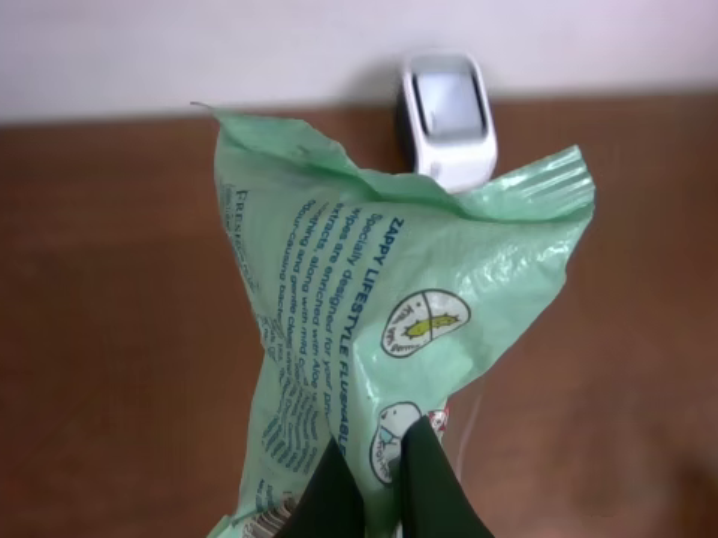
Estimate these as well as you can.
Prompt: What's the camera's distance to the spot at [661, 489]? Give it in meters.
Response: 0.429 meters or so.

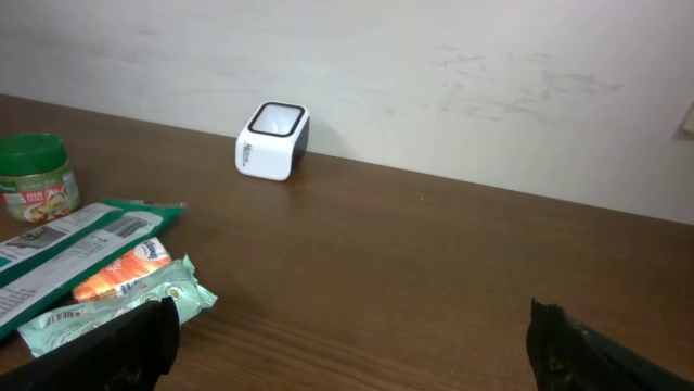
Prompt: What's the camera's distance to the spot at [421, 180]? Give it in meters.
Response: 0.599 meters or so.

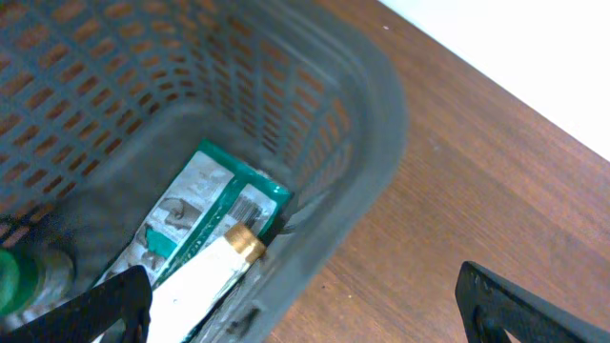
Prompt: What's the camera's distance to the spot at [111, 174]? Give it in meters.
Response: 0.395 meters or so.

